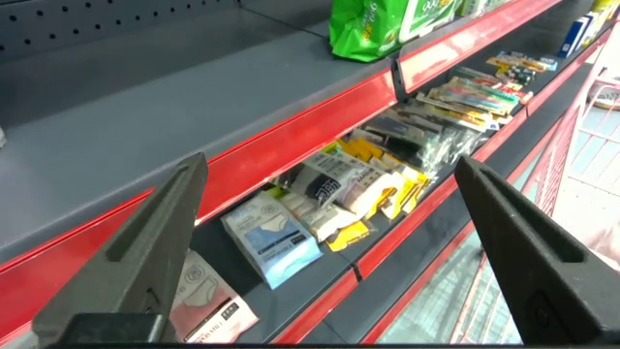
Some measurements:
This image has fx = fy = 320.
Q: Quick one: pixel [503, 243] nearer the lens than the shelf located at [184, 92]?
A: yep
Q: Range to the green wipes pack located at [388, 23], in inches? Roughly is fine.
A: 12
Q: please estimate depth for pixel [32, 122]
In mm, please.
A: 280
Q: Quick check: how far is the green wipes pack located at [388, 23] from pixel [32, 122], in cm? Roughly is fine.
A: 34
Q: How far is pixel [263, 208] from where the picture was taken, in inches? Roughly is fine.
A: 28
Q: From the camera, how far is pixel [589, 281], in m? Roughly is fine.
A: 0.07
